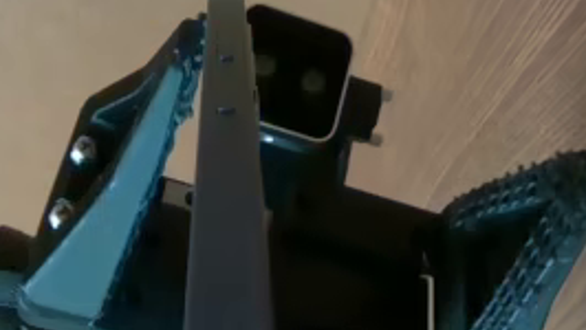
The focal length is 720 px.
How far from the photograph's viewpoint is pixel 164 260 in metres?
0.199

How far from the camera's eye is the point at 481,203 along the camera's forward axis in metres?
0.218

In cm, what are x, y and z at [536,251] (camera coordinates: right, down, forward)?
(6.0, 2.2, 18.0)

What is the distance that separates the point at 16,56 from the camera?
0.555 metres

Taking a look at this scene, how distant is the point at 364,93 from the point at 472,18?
0.821 ft

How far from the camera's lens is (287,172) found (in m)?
0.240

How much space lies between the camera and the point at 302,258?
0.737 ft

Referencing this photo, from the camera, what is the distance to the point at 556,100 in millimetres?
420

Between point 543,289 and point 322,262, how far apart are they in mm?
72

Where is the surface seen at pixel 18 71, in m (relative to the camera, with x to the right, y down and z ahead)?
(-0.224, -0.076, 0.574)

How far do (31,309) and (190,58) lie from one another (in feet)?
0.263

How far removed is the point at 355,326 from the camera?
8.62 inches

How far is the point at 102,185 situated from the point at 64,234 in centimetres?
1.8

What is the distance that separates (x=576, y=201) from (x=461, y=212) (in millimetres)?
60

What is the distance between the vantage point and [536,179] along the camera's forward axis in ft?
0.624

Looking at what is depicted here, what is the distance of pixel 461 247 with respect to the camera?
223 mm

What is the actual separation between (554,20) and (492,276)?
248mm

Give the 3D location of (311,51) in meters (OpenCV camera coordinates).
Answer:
(0.006, -0.040, 0.258)
